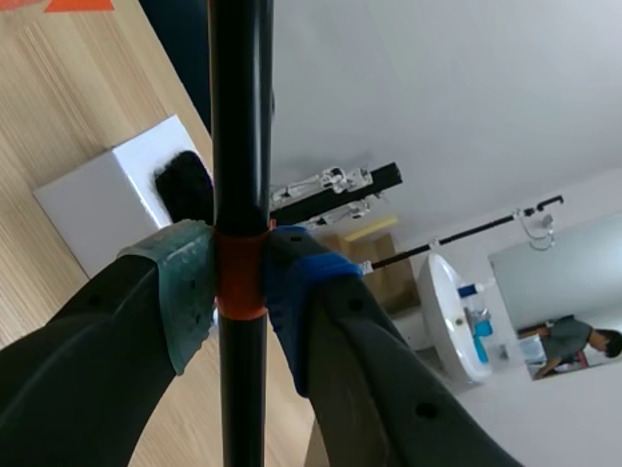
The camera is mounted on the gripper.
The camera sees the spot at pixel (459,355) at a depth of 2.1 m.
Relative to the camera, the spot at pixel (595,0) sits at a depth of 1.6 m.
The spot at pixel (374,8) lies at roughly 1.5 m from the camera.
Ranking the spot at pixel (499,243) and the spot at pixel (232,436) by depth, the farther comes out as the spot at pixel (499,243).
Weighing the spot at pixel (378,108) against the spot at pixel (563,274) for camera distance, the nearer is the spot at pixel (378,108).
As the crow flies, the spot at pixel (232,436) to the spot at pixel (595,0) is 1.8 m.
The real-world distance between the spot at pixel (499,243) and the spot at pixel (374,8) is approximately 1.5 m.
